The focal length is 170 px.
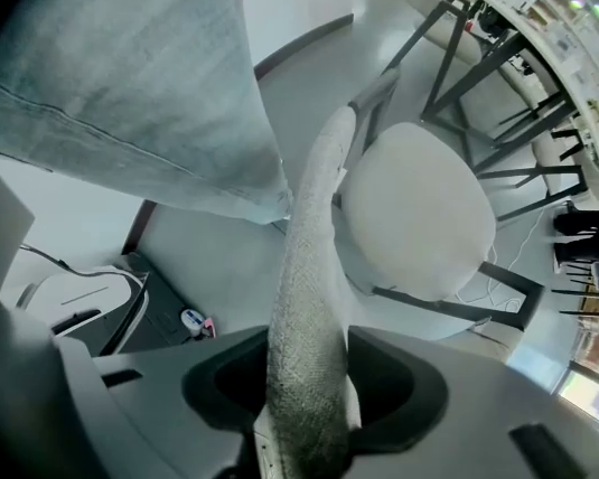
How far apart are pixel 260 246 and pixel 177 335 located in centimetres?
57.5

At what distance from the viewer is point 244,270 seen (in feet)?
2.645

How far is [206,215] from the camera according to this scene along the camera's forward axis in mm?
829

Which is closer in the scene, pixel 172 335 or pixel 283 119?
pixel 172 335

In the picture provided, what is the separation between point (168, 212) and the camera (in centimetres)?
85.9

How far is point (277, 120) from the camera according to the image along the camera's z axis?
0.816 meters

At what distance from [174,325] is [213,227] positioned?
0.512 meters

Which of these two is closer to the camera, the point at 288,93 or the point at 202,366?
the point at 202,366

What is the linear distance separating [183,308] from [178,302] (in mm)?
39

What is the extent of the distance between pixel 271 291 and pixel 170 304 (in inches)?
20.92

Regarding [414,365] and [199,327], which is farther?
[199,327]

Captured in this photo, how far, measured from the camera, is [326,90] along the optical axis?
783mm

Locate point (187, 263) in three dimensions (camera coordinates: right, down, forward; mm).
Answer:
(-615, 128, 842)

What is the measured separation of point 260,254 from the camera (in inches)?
31.41

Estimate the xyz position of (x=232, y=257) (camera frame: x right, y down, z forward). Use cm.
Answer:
(-33.4, 9.0, 81.2)

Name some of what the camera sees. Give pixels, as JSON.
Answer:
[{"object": "round seat", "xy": [415, 209]}]

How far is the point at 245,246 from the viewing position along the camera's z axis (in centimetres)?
80.5

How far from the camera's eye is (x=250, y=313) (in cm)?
80.5
